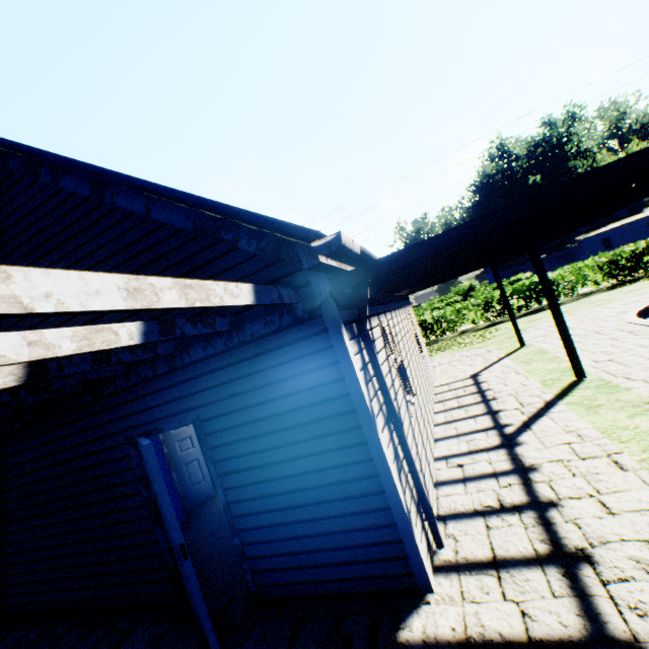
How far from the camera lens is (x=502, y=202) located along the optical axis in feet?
208

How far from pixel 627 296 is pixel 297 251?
1671 centimetres

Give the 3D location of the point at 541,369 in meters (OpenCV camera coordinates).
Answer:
(5.53, 1.15, 8.28)

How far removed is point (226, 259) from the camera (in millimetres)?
3525

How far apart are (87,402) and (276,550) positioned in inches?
124

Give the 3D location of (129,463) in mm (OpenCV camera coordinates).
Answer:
(-2547, 1819, 4234)

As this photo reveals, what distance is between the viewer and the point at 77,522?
4.65 m

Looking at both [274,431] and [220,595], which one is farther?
[220,595]

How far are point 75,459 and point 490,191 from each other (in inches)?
3021

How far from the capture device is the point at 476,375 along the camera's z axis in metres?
9.77

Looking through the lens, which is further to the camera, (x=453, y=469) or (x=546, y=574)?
(x=453, y=469)

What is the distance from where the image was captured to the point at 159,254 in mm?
3809

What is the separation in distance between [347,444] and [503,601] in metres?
1.80

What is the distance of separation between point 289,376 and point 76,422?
11.0 ft

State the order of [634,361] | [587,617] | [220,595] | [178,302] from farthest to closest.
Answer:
[634,361], [220,595], [587,617], [178,302]

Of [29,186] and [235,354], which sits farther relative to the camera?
[29,186]

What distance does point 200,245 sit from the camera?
3.62 m

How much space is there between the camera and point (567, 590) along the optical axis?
8.75 feet

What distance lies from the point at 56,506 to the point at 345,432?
4.71 m

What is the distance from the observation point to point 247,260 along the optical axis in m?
3.44

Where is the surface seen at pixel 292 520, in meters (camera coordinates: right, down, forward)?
(-0.35, 2.13, 3.52)

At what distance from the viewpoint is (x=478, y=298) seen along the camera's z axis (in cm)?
1958

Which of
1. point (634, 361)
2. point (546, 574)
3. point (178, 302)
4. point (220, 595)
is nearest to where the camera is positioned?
point (178, 302)
